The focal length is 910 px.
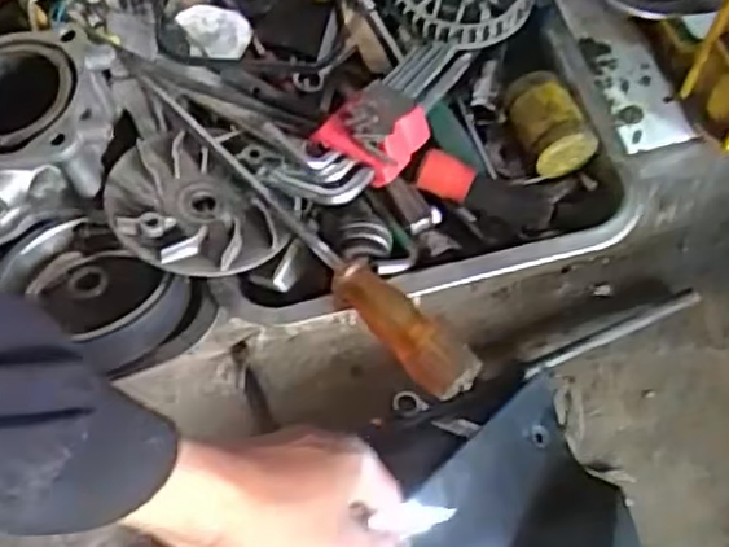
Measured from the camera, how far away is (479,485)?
0.556m

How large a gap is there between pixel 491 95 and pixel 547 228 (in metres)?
0.104

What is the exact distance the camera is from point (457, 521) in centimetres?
54.2

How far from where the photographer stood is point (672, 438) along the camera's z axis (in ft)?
2.037

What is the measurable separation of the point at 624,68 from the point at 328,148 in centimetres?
23.0

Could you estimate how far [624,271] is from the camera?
657 millimetres

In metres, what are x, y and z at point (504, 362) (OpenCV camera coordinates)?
(0.099, 0.063, 0.645)

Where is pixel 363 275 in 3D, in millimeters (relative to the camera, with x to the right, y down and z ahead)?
(-1, 1, 488)

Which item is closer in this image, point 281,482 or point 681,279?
point 281,482

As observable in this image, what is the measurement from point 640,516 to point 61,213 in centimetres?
41.5

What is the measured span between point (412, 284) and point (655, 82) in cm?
23.8

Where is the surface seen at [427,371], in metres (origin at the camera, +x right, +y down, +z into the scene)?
(0.032, 0.050, 0.462)

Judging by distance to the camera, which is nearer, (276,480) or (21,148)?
(276,480)

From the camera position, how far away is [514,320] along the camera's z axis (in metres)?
0.661

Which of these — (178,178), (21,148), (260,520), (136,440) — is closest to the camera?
(136,440)

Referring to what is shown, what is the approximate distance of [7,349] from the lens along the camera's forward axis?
0.886 feet

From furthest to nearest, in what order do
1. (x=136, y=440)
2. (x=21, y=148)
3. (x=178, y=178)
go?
(x=178, y=178), (x=21, y=148), (x=136, y=440)

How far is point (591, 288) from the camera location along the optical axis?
2.172 ft

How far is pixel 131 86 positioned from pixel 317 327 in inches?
8.13

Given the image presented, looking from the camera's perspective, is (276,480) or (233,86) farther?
(233,86)

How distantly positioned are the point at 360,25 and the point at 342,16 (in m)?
0.013

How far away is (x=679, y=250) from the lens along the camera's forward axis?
0.666m

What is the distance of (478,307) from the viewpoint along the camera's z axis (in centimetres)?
65.9
